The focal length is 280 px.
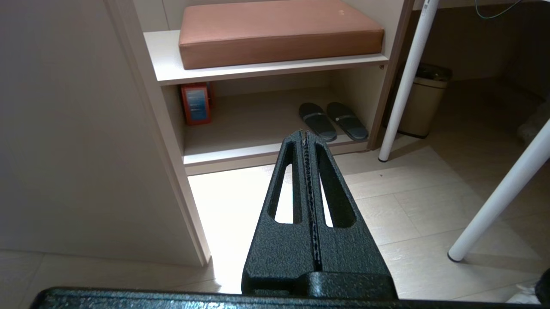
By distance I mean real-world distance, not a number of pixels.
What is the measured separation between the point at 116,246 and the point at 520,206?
4.507ft

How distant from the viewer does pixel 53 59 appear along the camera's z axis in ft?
1.422

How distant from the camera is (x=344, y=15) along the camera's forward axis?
3.447 ft

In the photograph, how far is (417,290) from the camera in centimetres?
80.6

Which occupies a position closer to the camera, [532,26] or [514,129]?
[514,129]

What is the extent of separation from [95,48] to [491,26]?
1984 mm

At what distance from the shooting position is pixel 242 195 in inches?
41.62

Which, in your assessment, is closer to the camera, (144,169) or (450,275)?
(144,169)

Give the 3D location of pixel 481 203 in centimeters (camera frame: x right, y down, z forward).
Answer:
(76.1, 17.7, 102.4)

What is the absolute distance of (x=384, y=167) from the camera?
117.9cm

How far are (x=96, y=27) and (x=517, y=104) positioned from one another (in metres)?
1.925

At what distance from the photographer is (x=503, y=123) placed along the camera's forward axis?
137.8 cm

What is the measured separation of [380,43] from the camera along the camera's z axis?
0.994 metres

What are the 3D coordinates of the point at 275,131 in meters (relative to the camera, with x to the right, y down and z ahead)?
(-0.005, -0.111, 1.260)

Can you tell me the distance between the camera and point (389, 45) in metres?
0.965

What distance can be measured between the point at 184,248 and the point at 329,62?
29.78 inches

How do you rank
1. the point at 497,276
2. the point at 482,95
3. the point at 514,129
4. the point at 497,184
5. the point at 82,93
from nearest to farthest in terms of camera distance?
1. the point at 82,93
2. the point at 497,276
3. the point at 497,184
4. the point at 514,129
5. the point at 482,95

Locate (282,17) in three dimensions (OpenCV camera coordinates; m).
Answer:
(0.021, -0.511, 1.020)

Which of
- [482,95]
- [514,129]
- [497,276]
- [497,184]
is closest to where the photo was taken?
[497,276]

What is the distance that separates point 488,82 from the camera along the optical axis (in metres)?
1.690

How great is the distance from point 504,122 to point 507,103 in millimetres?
210

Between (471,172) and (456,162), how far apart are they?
6.8 cm

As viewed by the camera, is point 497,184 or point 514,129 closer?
point 497,184
